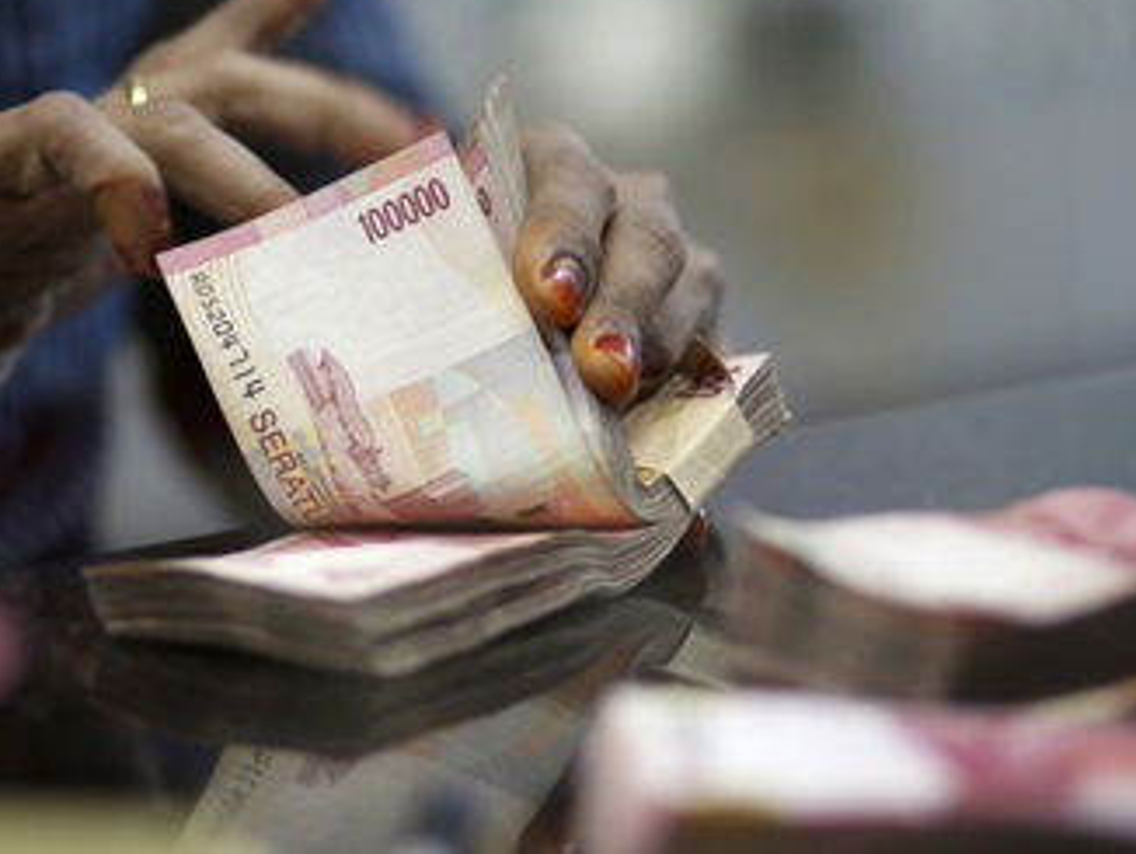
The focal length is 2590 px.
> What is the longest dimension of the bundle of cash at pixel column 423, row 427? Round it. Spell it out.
Fourteen centimetres
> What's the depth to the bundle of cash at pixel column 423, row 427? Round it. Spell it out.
Fifty-two centimetres
